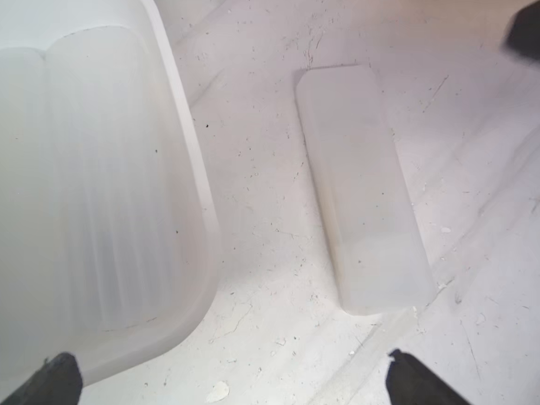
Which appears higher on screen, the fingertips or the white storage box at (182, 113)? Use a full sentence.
The white storage box at (182, 113) is higher in the photo.
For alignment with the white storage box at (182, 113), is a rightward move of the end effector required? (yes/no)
No
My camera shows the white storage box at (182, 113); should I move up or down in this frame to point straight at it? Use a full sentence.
In the wrist camera image, pointing straight at the white storage box at (182, 113) requires the gripper to move up.
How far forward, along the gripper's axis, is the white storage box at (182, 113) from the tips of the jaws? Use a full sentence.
To be level with the white storage box at (182, 113), the gripper must still advance 13.8 centimetres.
